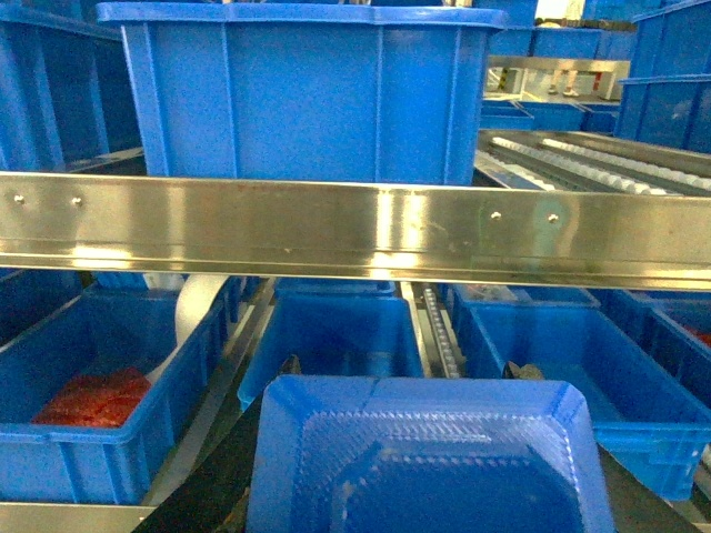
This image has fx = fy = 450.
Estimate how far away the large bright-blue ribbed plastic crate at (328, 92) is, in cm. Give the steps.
Actual size ~ 30.5 cm
Edge pixels: (133, 86), (480, 97)
Size in pixels = sqrt((480 - 133)**2 + (97 - 86)**2) = 347 px
Distance = focal length * actual size / size in pixels = 450 * 30.5 / 347 = 39.6 cm
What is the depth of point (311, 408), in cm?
6.6
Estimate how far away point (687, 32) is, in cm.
101.6
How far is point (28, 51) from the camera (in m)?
0.43
